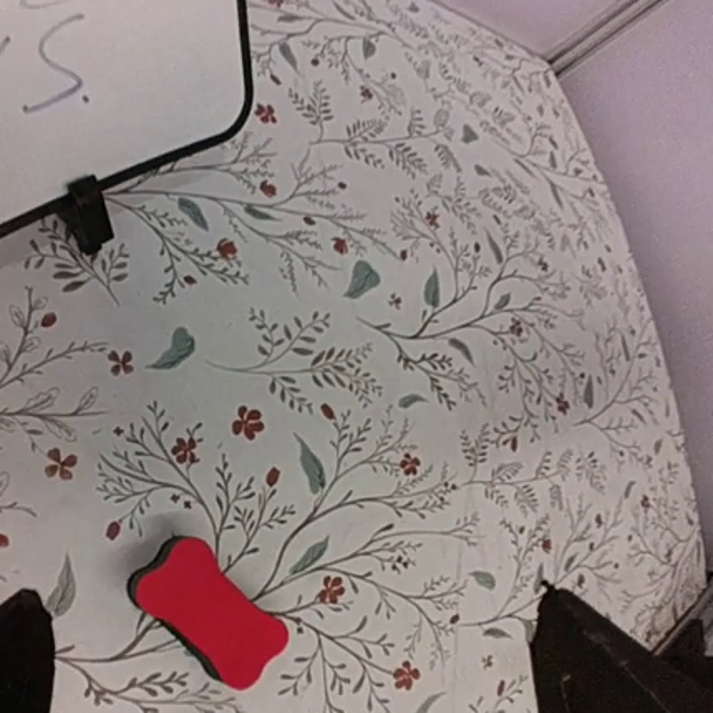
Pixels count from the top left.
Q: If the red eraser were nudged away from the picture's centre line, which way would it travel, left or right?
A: Left
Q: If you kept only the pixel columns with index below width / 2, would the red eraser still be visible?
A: Yes
